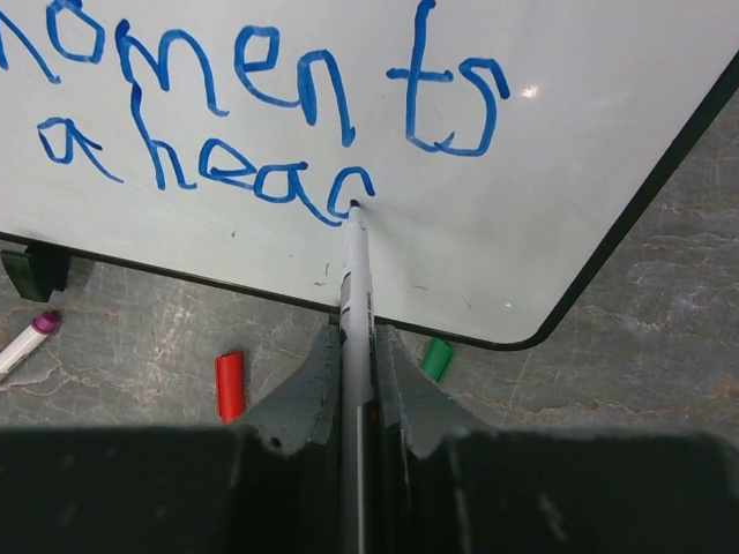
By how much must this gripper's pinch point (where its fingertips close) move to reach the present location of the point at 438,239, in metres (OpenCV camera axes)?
(0.028, -0.032, 0.040)

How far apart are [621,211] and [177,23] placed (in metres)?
0.146

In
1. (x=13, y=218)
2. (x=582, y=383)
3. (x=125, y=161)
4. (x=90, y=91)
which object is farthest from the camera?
(x=582, y=383)

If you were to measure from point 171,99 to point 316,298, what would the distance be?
107 millimetres

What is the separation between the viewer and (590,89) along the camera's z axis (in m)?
0.133

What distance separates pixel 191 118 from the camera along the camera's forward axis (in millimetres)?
163

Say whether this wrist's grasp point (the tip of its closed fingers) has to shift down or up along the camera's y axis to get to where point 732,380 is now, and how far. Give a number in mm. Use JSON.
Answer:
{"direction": "down", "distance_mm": 37}

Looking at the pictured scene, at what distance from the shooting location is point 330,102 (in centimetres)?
15.0

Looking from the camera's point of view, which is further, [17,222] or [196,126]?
[17,222]

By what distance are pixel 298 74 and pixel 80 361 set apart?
0.207 metres

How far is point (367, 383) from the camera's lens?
0.114 meters

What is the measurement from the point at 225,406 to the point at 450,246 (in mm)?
145

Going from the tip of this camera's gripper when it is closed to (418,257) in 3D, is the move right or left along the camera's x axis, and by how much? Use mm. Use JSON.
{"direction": "right", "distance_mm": 22}

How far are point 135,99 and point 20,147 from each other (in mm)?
62

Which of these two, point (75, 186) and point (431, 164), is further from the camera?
point (75, 186)

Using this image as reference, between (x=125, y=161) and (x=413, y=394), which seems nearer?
(x=413, y=394)

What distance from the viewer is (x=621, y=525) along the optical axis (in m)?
0.030

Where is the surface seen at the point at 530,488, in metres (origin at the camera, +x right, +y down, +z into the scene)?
(0.010, 0.013, 0.031)

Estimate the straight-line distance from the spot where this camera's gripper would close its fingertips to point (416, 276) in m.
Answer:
0.066

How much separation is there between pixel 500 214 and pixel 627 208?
4.0 centimetres

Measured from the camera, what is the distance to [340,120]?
15.4 centimetres

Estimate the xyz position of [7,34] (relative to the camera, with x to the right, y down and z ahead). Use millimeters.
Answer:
(-109, -73, 148)

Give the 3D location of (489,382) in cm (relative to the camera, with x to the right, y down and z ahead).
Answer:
(6.3, 5.5, 26.1)

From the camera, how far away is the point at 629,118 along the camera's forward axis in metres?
0.137

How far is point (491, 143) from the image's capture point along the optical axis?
0.152m

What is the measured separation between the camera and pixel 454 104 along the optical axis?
0.144 meters

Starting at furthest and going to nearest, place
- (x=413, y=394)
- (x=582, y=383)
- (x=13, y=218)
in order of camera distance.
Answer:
1. (x=582, y=383)
2. (x=13, y=218)
3. (x=413, y=394)
